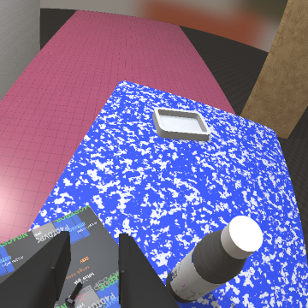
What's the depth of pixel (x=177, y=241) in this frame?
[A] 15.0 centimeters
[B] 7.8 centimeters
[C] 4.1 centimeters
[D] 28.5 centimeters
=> [D] 28.5 centimeters
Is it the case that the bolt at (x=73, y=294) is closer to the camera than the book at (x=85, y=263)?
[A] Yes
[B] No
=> [A] Yes
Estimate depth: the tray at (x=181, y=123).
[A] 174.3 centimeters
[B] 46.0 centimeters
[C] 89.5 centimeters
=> [B] 46.0 centimeters
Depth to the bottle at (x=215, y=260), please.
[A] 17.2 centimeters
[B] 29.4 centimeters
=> [A] 17.2 centimeters
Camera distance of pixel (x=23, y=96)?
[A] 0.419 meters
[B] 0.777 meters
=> [A] 0.419 meters
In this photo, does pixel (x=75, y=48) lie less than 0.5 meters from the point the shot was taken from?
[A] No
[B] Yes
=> [A] No
